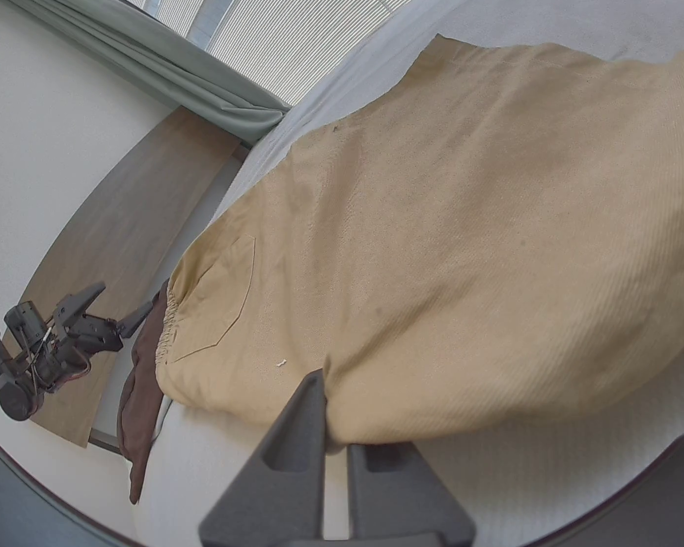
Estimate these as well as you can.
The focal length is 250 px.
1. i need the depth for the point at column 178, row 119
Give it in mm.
Approximately 973 millimeters.
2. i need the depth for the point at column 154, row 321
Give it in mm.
Approximately 423 millimeters.
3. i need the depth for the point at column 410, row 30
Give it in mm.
Approximately 309 millimeters.
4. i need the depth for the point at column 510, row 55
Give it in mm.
Approximately 99 millimeters.
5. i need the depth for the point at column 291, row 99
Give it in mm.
Approximately 1047 millimeters.
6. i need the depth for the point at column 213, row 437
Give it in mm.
Approximately 181 millimeters.
